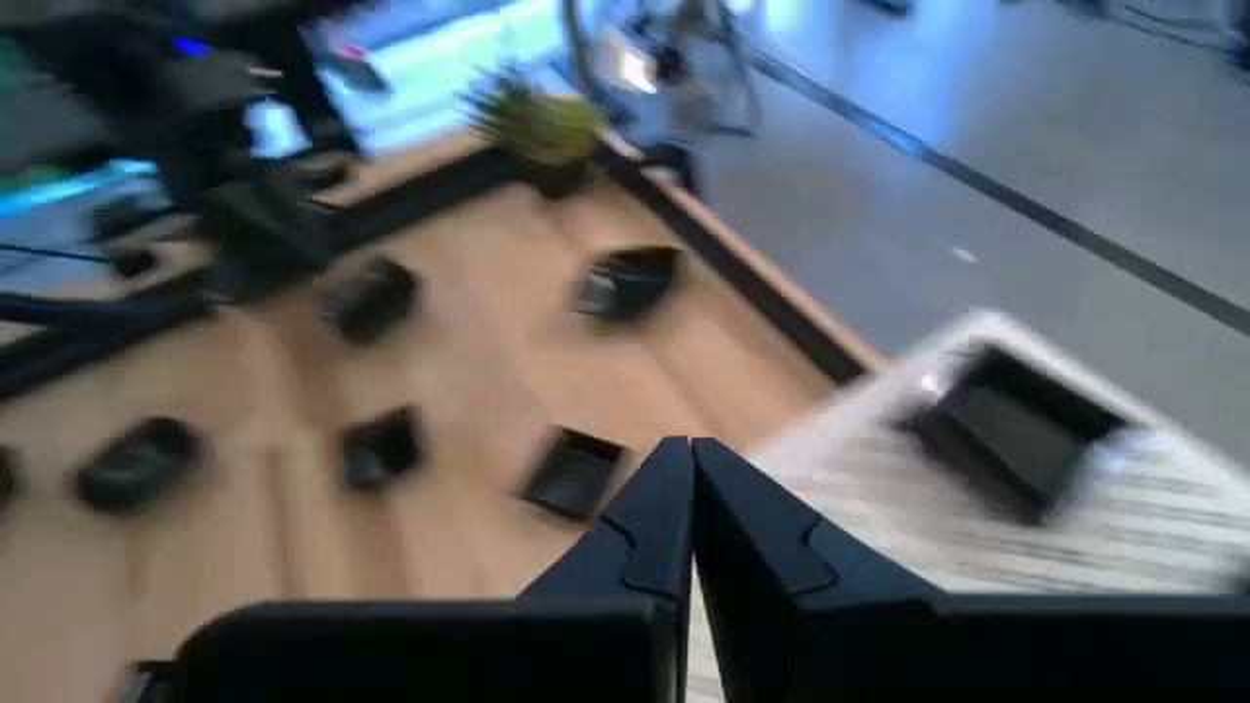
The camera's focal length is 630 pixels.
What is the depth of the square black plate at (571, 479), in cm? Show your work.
True size ~ 5.8 cm
Edge pixels: (555, 509), (591, 436)
Apparent size = sqrt((591 - 555)**2 + (509 - 436)**2) = 81 px
Distance = focal length * true size / apparent size = 630 * 5.8 / 81 = 45.1 cm
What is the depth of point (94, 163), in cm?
87.8
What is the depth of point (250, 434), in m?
0.522
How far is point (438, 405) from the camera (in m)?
0.512
